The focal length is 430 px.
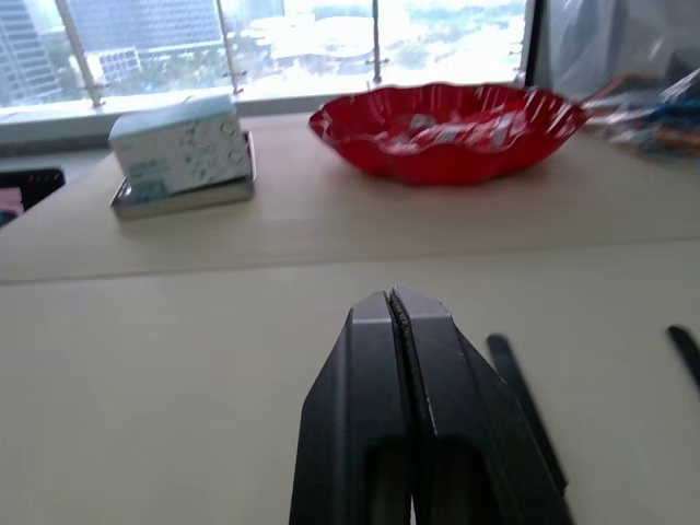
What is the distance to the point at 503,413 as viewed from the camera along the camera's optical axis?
0.060 meters

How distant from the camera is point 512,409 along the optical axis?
0.061 metres

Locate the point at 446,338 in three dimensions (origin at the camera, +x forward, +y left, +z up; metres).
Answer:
(0.070, -0.016, -0.012)

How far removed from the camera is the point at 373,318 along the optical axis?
76mm

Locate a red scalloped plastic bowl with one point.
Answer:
[447, 129]

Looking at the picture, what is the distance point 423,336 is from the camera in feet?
0.230

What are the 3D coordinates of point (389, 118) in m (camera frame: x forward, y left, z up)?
(0.483, -0.043, 0.161)

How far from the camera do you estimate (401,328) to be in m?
0.073

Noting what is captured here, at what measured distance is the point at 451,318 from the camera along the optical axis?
76 mm

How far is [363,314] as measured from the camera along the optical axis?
78 mm

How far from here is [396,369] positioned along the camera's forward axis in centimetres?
6.5
